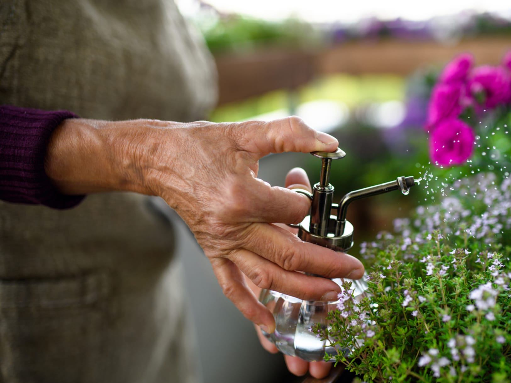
Q1. Looking at this picture, how long is the clear glass bottle at pixel [326, 237]?
A1. 140 millimeters

